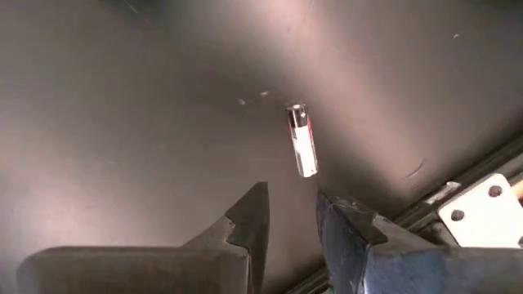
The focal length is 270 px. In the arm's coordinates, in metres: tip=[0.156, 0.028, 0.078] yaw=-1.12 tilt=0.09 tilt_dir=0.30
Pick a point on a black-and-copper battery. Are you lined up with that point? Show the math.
Black-and-copper battery: at (297, 110)
Spot straight below the gripper: (276, 142)
Gap right in the picture: about 0.014 m
Gap up in the picture: about 0.023 m
Picture right, in the arm's axes = (cos(yaw), sin(yaw)) = (cos(-1.12), sin(-1.12)) = (0.436, -0.900)
Picture up, in the arm's axes = (-sin(yaw), cos(yaw)) = (0.900, 0.436)
Move = gap right * picture right + gap up * picture up = 0.014 * (0.436, -0.900) + 0.023 * (0.900, 0.436) = (0.027, -0.003) m
Goal = tip + move = (0.156, 0.028) + (0.027, -0.003) = (0.183, 0.025) m
Distance to move = sqrt(0.027^2 + (-0.003)^2) = 0.027 m
Lined up (within 0.02 m)? 0.027 >= 0.02, so no
